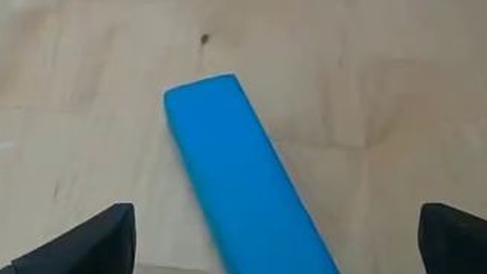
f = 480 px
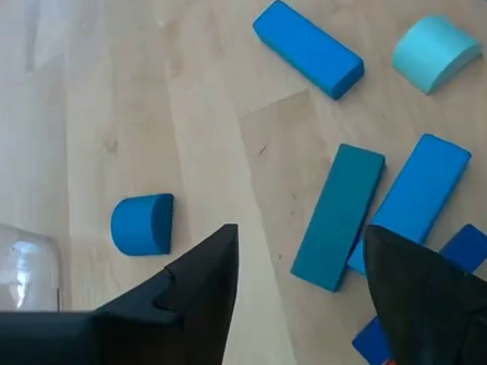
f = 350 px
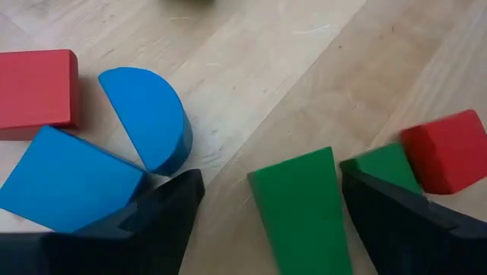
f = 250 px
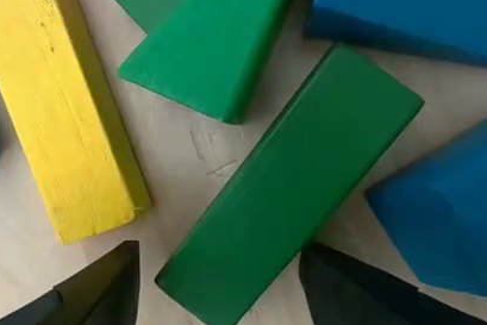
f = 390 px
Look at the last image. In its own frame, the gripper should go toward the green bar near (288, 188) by 0.5 inches right and 1.1 inches up.
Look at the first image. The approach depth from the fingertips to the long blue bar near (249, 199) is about 0.8 inches.
